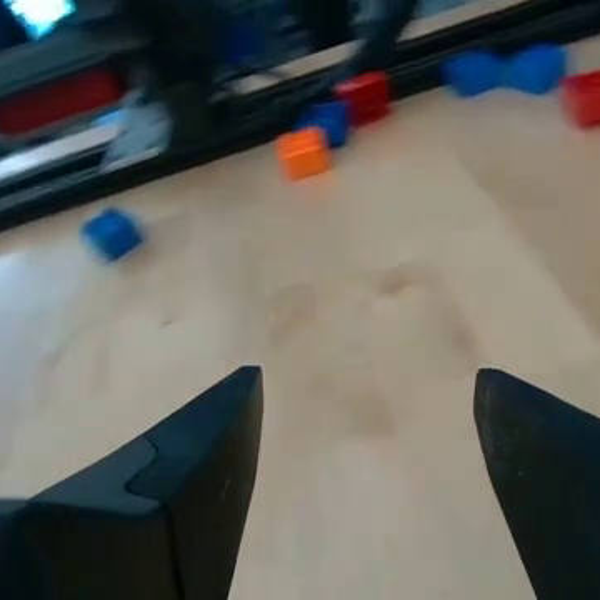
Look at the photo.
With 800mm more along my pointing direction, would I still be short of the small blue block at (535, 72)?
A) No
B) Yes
A
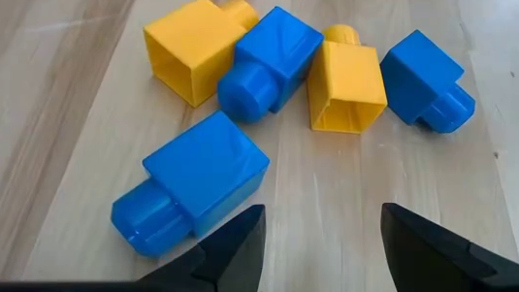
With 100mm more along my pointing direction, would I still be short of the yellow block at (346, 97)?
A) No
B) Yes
A
